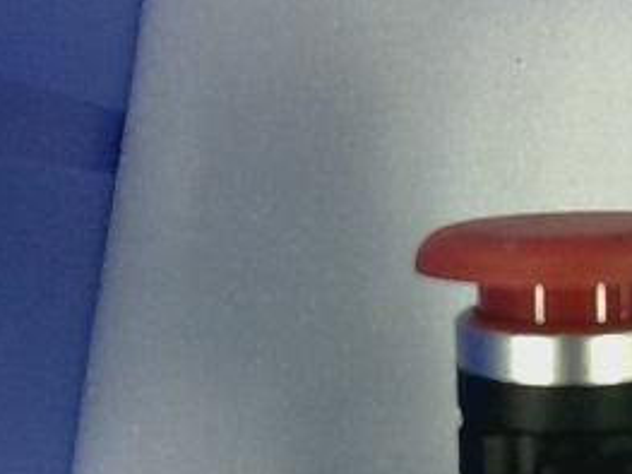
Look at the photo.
> Checking: how far is pixel (121, 357) from the red button at (568, 270) in inches? Round it.
5 in.
> Depth of the red button at (568, 270) from the viewer in inches? Round it.
5 in.
> Distance from camera to pixel (587, 386): does it exceed 10 in?
No.
> Checking: how far is pixel (121, 357) from my camera right now in inches? Round it.
9 in.
